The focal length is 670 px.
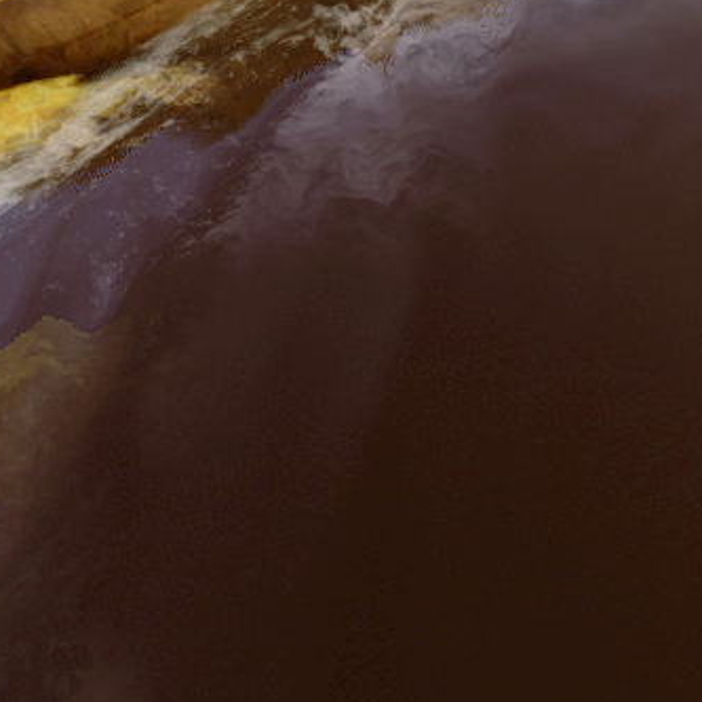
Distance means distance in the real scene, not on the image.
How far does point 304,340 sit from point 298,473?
96 cm

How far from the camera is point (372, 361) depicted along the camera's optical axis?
13.4 ft

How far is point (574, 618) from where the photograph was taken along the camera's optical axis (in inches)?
108

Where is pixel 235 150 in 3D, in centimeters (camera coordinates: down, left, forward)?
(-187, 102, 641)

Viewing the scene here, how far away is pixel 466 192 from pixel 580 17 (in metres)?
2.45

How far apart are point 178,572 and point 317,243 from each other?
93.5 inches

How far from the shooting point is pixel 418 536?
328 centimetres

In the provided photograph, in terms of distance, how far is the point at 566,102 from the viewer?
194 inches

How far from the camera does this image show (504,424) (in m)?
3.44

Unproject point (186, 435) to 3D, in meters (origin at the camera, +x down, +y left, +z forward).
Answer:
(0.44, 0.85, 4.01)

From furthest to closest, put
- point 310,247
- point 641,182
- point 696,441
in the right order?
point 310,247 → point 641,182 → point 696,441

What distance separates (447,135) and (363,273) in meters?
1.52

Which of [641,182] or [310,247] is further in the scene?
[310,247]

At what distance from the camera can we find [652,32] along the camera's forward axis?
5077 millimetres

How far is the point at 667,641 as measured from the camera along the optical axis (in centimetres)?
254

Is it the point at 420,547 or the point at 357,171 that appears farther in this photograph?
the point at 357,171

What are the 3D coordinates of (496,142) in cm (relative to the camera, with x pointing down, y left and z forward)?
(-161, -113, 496)

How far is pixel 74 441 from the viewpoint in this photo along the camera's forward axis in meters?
4.06

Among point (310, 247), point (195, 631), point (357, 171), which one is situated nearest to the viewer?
point (195, 631)

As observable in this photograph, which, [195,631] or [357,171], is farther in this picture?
[357,171]

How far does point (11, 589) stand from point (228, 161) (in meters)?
3.90

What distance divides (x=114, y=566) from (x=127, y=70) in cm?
459

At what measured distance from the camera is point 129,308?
5420mm
